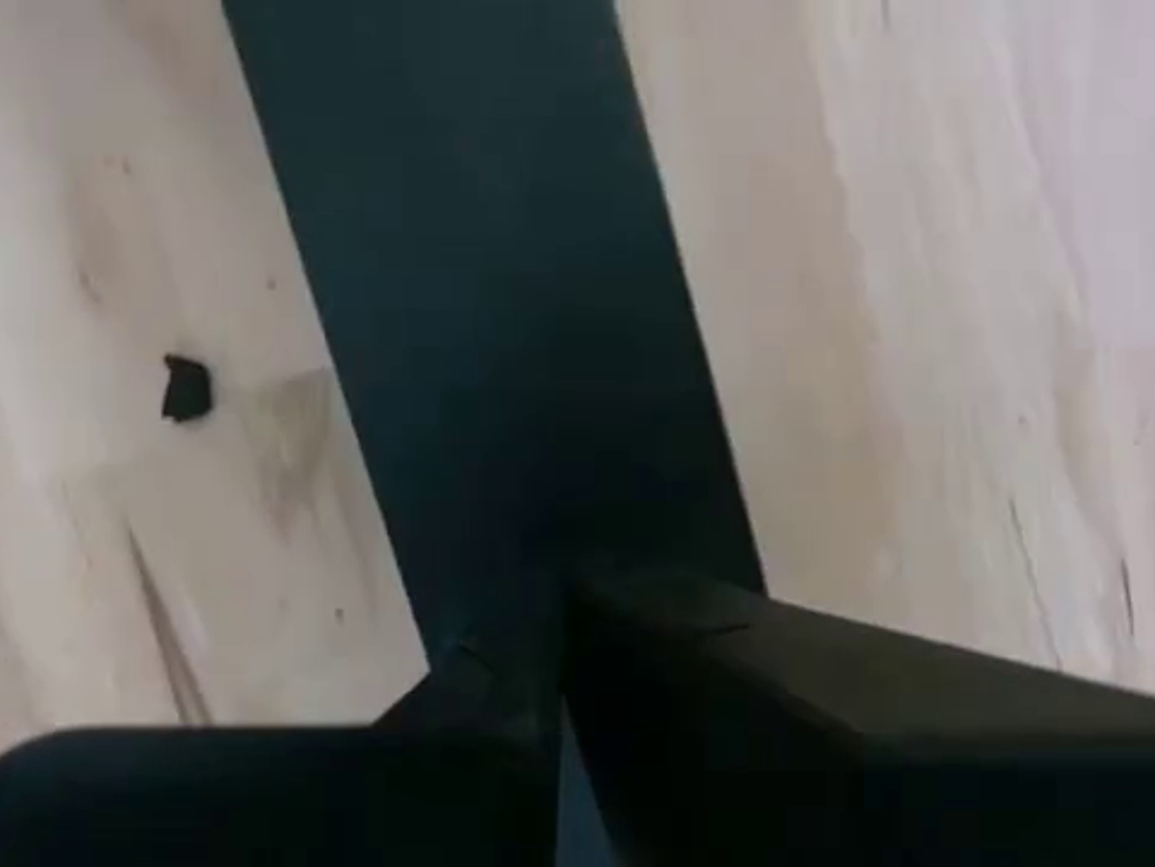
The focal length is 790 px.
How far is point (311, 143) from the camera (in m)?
0.12
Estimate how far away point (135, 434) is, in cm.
16.5
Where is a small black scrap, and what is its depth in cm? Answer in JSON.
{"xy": [186, 398], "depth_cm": 16.0}
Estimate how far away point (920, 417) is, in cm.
15.8
